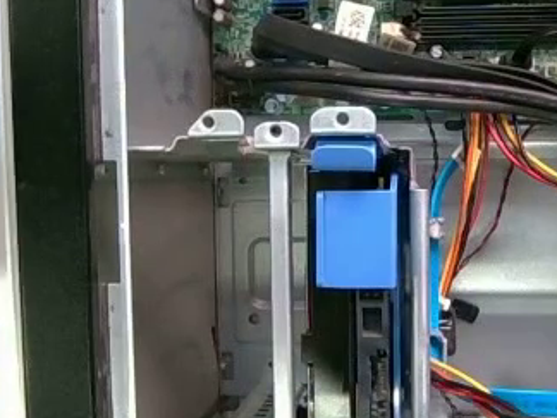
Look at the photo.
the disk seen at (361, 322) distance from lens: 0.186 m.
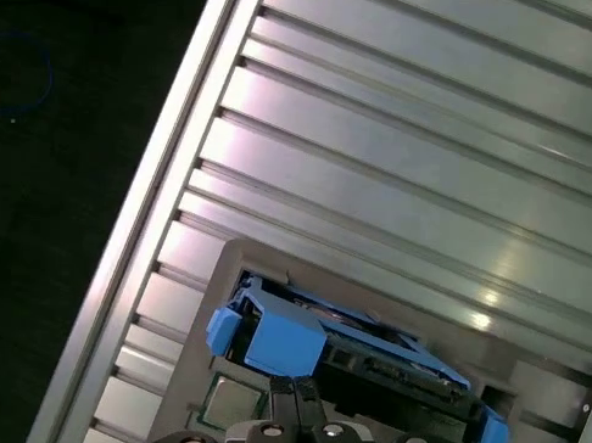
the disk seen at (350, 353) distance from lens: 0.191 m.
